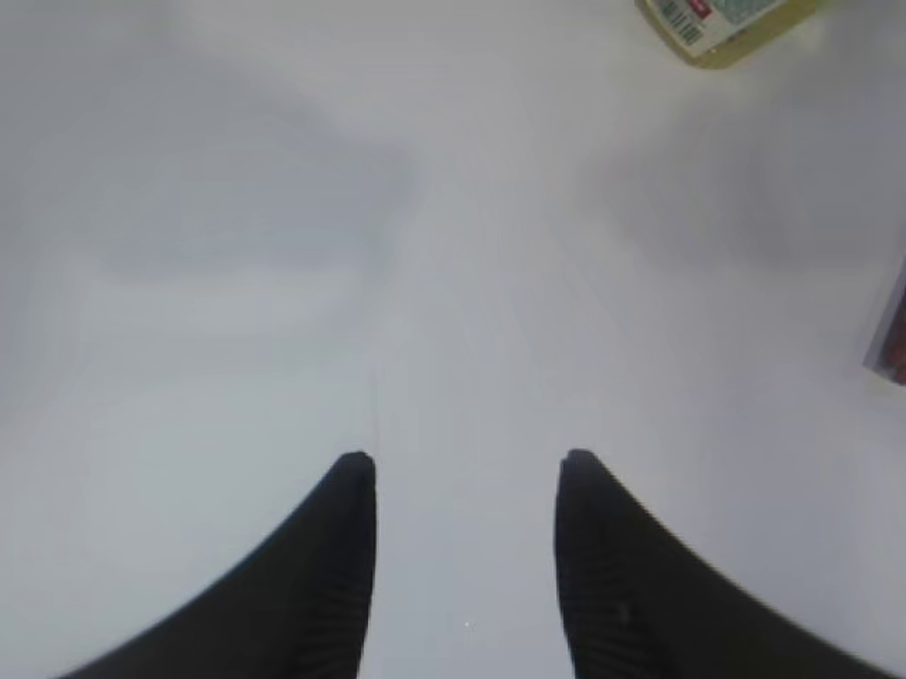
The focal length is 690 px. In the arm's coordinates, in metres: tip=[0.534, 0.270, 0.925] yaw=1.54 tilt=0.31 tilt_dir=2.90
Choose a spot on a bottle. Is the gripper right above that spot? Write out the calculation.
Bottle: pixel (712, 34)
Where the gripper would land: (434, 374)
Error right in the picture ~ 0.089 m
Error up in the picture ~ 0.119 m
Picture right, in the arm's axes = (cos(yaw), sin(yaw)) = (cos(1.54), sin(1.54)) = (0.031, 1.000)
Picture up, in the arm's axes = (-sin(yaw), cos(yaw)) = (-1.000, 0.031)
Move = error right * picture right + error up * picture up = 0.089 * (0.031, 1.000) + 0.119 * (-1.000, 0.031) = (-0.116, 0.093) m
New position = tip + move = (0.534, 0.270) + (-0.116, 0.093) = (0.418, 0.363) m
Length of the move = sqrt((-0.116)**2 + 0.093**2) = 0.149 m
Lined up (within 0.02 m)? 0.149 >= 0.02, so no
